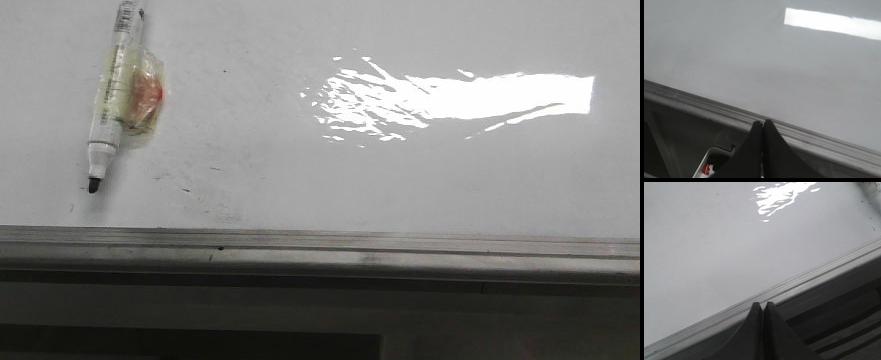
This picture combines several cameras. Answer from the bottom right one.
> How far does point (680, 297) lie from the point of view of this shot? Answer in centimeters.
Point (680, 297) sits about 21.5 centimeters away.
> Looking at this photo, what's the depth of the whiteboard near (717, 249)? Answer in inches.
Roughly 8.5 inches.
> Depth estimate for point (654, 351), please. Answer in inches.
It's about 7.2 inches away.
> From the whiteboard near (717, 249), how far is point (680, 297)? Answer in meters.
Close to 0.071 meters.
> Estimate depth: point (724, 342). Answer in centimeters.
19.3 centimeters from the camera.
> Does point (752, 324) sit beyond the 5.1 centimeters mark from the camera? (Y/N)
Y
